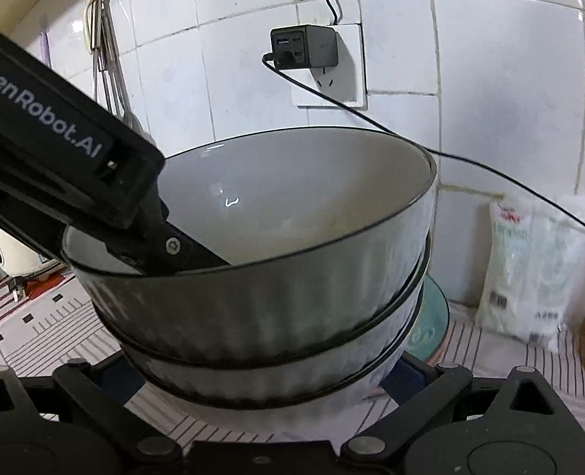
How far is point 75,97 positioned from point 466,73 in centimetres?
32.2

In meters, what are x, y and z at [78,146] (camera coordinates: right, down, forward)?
(-0.045, -0.020, 0.063)

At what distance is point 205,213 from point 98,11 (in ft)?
1.801

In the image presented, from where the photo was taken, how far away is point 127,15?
0.444 metres

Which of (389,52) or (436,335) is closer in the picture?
(436,335)

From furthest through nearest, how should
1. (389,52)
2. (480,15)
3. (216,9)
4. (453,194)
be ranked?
(216,9), (453,194), (389,52), (480,15)

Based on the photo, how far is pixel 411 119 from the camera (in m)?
0.325

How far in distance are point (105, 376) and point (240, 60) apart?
0.399m

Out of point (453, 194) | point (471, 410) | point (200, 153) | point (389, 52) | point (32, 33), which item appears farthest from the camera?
point (32, 33)

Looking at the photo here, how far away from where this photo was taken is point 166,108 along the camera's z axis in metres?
0.493

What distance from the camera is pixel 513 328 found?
11.35 inches

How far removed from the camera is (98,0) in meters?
0.434

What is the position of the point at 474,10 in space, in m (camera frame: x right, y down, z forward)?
(0.168, -0.207, 0.239)

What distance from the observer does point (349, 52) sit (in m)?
0.318

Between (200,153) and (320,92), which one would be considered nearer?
(200,153)

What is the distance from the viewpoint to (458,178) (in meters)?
0.324

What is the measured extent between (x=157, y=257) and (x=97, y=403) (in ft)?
0.133

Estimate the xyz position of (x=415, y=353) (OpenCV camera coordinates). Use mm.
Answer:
(100, 90, 260)

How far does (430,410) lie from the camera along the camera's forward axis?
6.6 cm

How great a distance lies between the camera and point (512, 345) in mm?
295

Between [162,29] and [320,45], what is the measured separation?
0.283 metres

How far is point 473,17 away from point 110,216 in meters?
0.332
